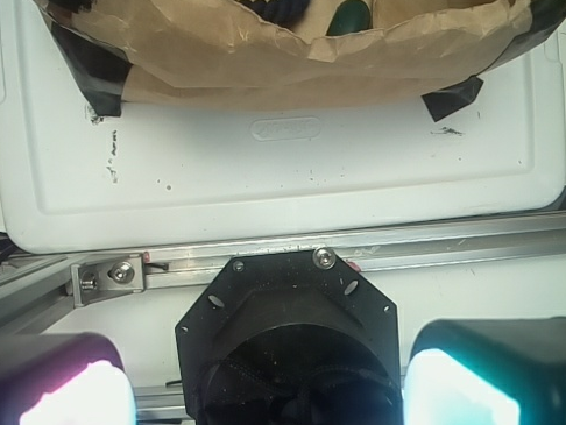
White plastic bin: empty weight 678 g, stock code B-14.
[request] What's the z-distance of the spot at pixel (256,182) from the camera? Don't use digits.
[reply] two hundred ninety-two millimetres
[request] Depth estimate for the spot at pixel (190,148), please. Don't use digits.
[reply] two hundred eighty-eight millimetres
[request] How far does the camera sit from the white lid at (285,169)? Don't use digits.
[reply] two hundred ninety-four millimetres
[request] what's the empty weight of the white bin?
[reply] The white bin's empty weight is 678 g.
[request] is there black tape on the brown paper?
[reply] Yes, there are black tape pieces on the brown paper.
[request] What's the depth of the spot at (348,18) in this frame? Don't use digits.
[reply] two hundred eighty millimetres
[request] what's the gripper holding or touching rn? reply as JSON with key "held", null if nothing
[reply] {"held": null}
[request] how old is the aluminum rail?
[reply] I can't tell the rail's age from a photo.
